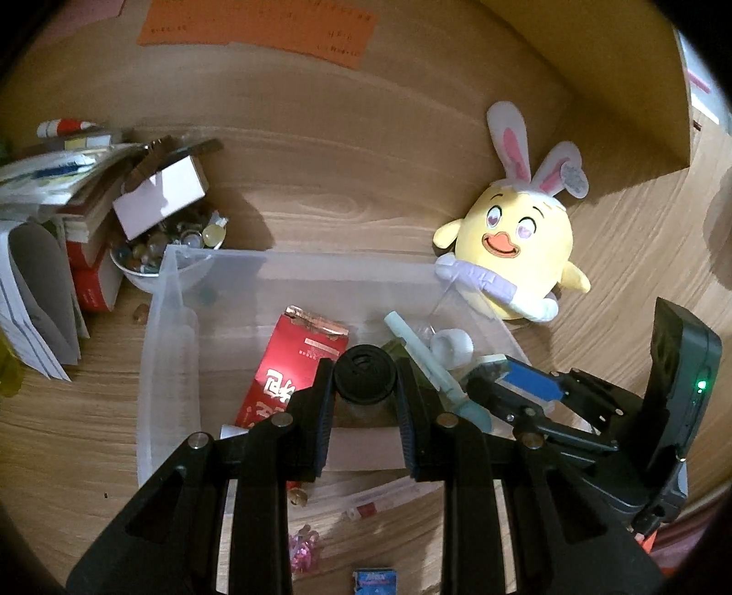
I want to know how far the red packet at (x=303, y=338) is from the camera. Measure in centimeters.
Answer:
19.8 centimeters.
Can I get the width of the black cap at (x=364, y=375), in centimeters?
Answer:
2.5 centimeters.
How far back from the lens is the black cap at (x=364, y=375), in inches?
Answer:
4.4 inches.
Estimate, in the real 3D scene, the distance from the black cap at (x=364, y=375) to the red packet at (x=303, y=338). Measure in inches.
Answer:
3.9 inches.
